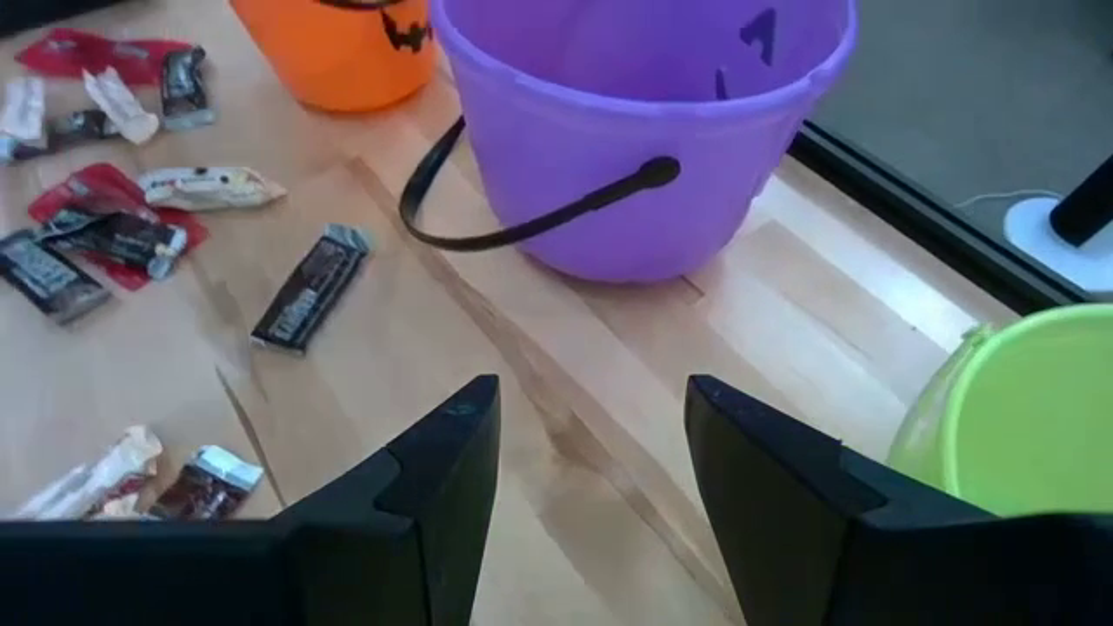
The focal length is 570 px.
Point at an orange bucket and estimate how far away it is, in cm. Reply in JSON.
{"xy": [345, 49], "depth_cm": 34.9}
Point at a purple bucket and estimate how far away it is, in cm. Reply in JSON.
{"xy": [600, 70], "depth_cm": 34.9}
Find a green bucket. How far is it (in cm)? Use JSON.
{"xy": [1002, 442], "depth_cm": 21.1}
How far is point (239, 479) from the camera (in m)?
0.252
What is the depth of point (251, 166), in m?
0.370
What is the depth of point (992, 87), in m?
1.813
